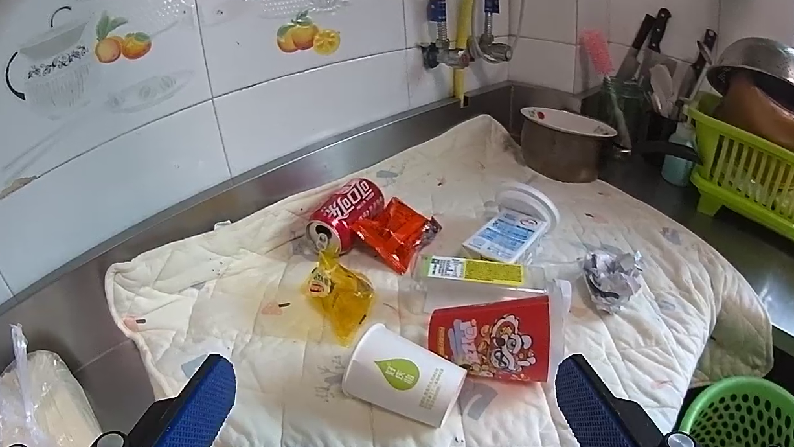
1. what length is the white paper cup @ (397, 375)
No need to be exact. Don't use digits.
Nine centimetres.
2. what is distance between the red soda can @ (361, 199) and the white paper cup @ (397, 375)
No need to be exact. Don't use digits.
Twenty-eight centimetres.
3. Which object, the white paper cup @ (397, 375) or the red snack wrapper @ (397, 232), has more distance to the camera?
The red snack wrapper.
